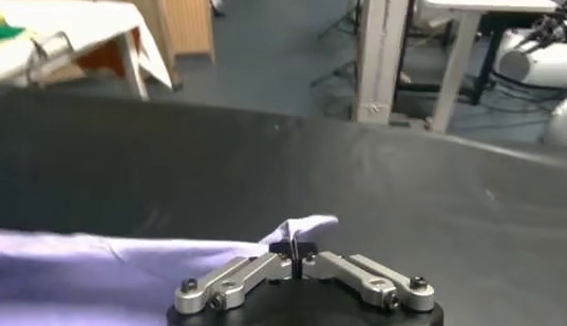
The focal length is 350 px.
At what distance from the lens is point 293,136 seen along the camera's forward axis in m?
0.51

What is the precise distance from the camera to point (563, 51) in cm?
229.6

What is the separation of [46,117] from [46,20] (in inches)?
25.00

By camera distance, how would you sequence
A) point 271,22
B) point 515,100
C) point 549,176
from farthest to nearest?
point 271,22
point 515,100
point 549,176

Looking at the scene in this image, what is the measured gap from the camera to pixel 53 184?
16.94 inches

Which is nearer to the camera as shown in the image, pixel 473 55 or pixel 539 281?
pixel 539 281

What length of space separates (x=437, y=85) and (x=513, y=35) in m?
0.71

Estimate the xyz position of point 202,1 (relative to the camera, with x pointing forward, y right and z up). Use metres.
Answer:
(2.500, -0.591, 1.171)

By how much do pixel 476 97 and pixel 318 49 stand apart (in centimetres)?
136.7

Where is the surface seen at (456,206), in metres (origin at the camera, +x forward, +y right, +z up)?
(0.393, 0.194, -0.049)

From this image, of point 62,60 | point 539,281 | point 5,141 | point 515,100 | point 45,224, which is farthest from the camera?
point 515,100

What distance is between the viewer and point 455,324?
288mm

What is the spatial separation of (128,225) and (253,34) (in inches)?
129.51

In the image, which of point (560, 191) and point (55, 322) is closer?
point (55, 322)

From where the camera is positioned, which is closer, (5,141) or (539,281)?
(539,281)

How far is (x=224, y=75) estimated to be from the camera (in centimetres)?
265.6

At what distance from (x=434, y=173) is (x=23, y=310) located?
451 millimetres

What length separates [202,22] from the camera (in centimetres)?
260.5

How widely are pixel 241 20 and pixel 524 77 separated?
2668 millimetres

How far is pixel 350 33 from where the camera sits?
11.028ft

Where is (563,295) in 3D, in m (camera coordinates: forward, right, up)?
(0.306, 0.245, -0.117)

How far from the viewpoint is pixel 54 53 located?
0.86m

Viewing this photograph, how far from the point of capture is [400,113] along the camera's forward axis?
2.16m
